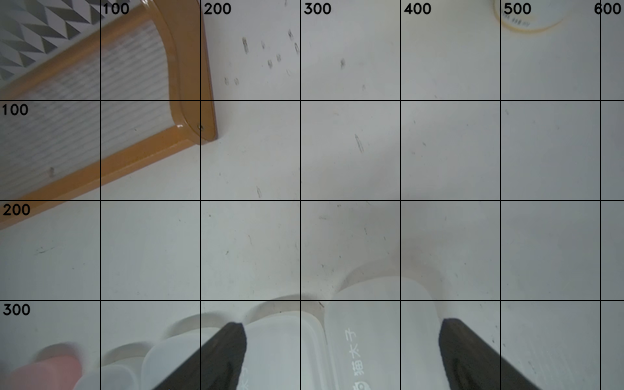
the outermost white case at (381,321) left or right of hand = right
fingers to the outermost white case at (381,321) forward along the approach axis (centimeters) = 4
